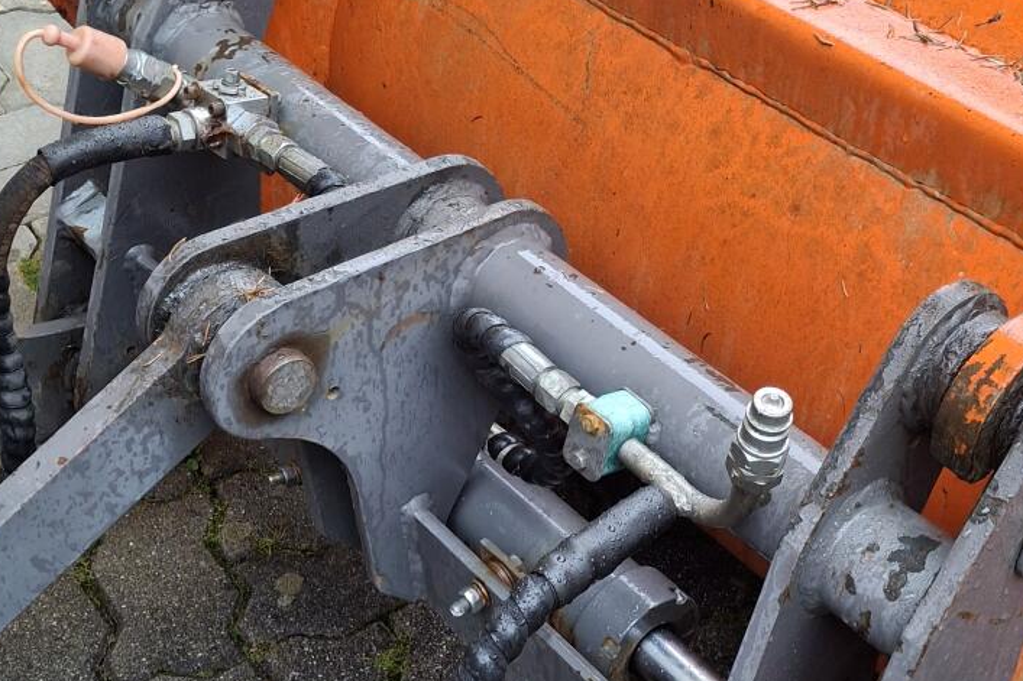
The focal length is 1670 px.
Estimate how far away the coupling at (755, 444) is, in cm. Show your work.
Endpoints: (774, 386), (746, 499)
True size ≈ 5.6 cm
Size in the image = sqrt((774 - 746)^2 + (499 - 386)^2) = 116 px
Depth = focal length * true size / size in the image = 1670 * 5.6 / 116 = 80.6 cm
